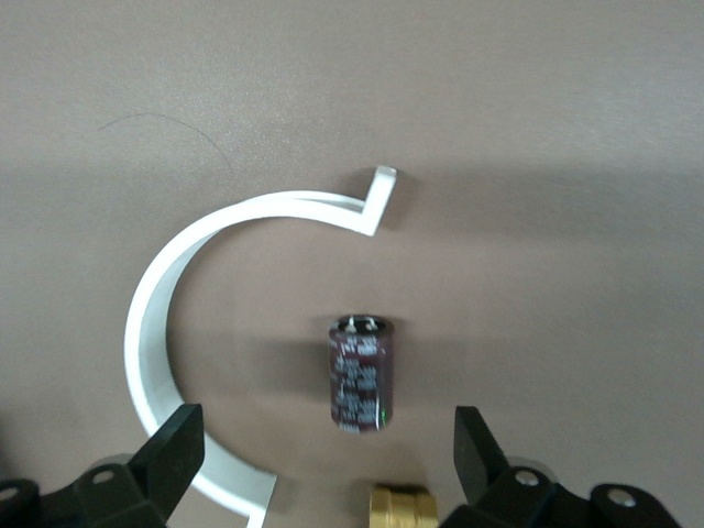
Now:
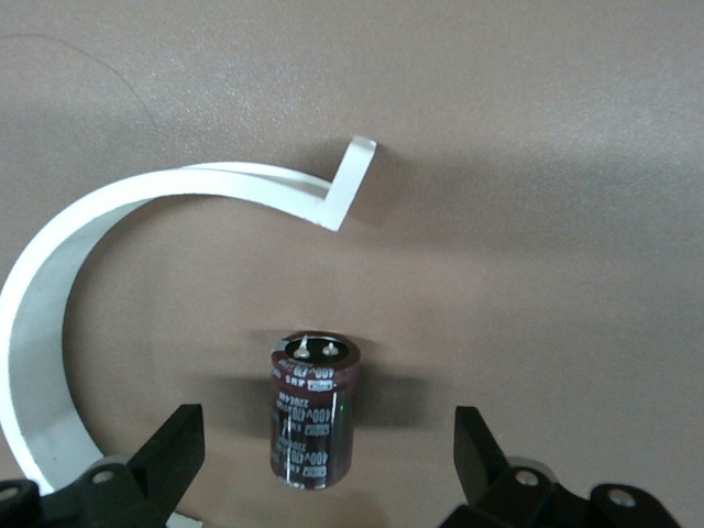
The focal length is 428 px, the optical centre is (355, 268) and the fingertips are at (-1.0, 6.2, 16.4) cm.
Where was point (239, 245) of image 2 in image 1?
[296, 252]
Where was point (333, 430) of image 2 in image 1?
[379, 386]
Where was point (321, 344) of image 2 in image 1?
[364, 322]
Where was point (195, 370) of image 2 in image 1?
[267, 351]
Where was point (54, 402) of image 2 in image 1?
[163, 382]
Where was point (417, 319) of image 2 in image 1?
[437, 299]
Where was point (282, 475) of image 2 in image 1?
[341, 422]
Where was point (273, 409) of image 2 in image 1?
[332, 372]
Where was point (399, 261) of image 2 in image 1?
[420, 255]
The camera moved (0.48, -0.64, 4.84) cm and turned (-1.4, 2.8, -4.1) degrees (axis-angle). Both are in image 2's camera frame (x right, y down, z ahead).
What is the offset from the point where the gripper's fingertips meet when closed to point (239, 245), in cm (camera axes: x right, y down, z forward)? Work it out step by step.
Match in image 1: (296, 252)
Lens distortion: small
Without the rotation = (296, 252) rotated by (1.4, -2.8, 4.1) degrees = (276, 236)
Disparity in x = 276 - 239 = 37 px
Pixels from centre = 276 - 355 = -79 px
Depth = (focal length * move right - pixels from centre * move ahead) / disparity = (428 * 0.48 - (-79) * 4.84) / 37 = (205.44 - (-382.36)) / 37 = 587.8 / 37 = 15.9 cm
Right of the camera = (x - centre x) * depth / focal length = (239 - 355) * 15.9 / 428 = -4.3 cm
Down from the camera = (y - centre y) * depth / focal length = (245 - 268) * 15.9 / 428 = -0.9 cm
Offset = (right, down, depth) - fingertips = (-4.3, -0.9, 15.9) - (-1.0, 6.2, 16.4) = (-3.3, -7.1, -0.5) cm
Between the fingers? no
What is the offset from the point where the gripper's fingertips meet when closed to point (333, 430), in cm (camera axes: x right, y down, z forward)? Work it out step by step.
Match in image 1: (379, 386)
Lens distortion: small
Without the rotation = (379, 386) rotated by (1.4, -2.8, 4.1) degrees = (350, 375)
Disparity in y = 375 - 430 = -55 px
Pixels from centre = 375 - 268 = 107 px
Depth = (focal length * move down - pixels from centre * move ahead) / disparity = (428 * (-0.64) - 107 * 4.84) / (-55) = (-273.92 - 517.88) / (-55) = -791.8 / (-55) = 14.4 cm
Right of the camera = (x - centre x) * depth / focal length = (333 - 355) * 14.4 / 428 = -0.7 cm
Down from the camera = (y - centre y) * depth / focal length = (430 - 268) * 14.4 / 428 = 5.5 cm
Offset = (right, down, depth) - fingertips = (-0.7, 5.5, 14.4) - (-1.0, 6.2, 16.4) = (0.3, -0.7, -2.0) cm
Between the fingers? yes
